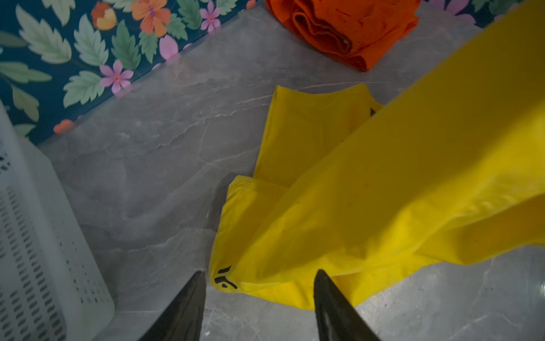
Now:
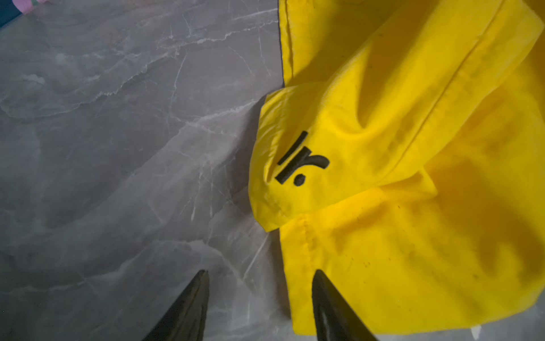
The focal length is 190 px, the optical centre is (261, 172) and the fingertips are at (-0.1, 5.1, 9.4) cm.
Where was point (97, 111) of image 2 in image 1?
[157, 155]
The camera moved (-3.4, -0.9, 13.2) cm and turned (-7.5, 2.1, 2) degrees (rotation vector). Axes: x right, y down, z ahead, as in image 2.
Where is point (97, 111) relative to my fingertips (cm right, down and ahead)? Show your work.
Same point in image 1: (157, 155)
Lens distortion: small
Without the rotation = (157, 155) rotated by (7.5, -2.1, -2) degrees = (145, 133)
Parallax in x = 145 - 97 = 48 px
Pixels from centre = 145 - 261 = -116 px
Depth = (focal length · move right - pixels from centre · move ahead) / parallax = (190 · (-3.4) - (-116) · 13.2) / 48 = (-646 - (-1531.2)) / 48 = 885.2 / 48 = 18.4 cm
Right of the camera ≈ -15.8 cm
Down from the camera ≈ -5.5 cm
From the fingertips = (right, down, depth) - fingertips = (-15.8, -5.5, 18.4) - (-0.1, 5.1, 9.4) = (-15.7, -10.6, 9.0) cm
Would closing now pinch that exact spot? no
